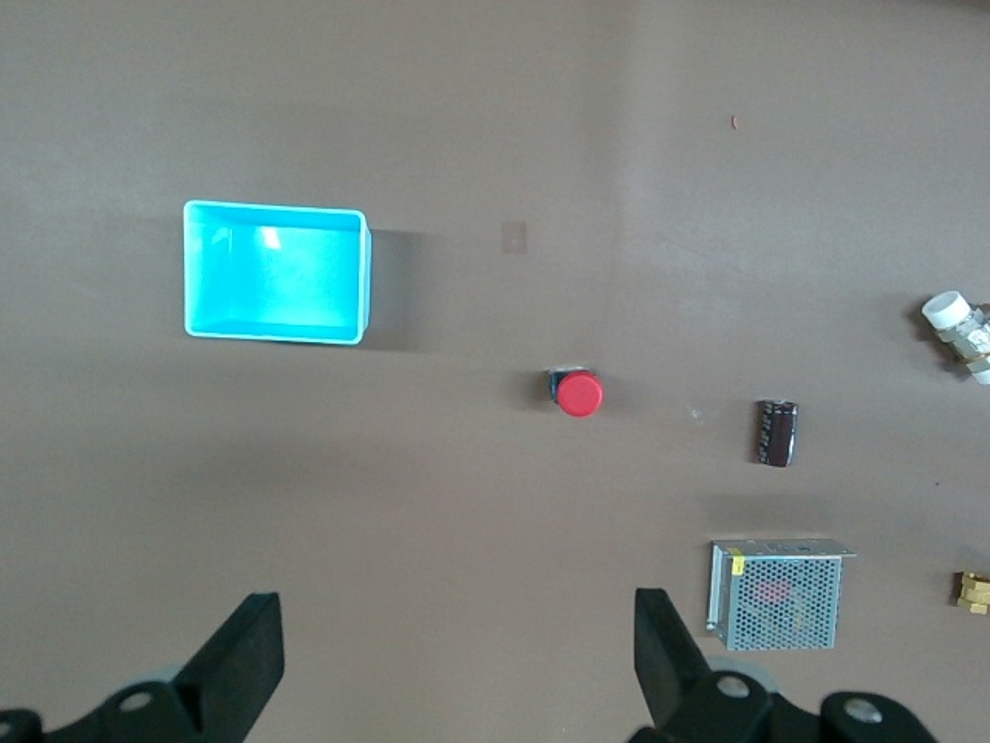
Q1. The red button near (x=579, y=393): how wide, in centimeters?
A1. 3.8cm

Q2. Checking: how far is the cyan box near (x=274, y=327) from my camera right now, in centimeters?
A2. 53.9cm

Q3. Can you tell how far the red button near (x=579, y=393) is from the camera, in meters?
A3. 0.504m

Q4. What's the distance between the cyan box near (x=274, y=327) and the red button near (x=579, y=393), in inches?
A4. 11.0in

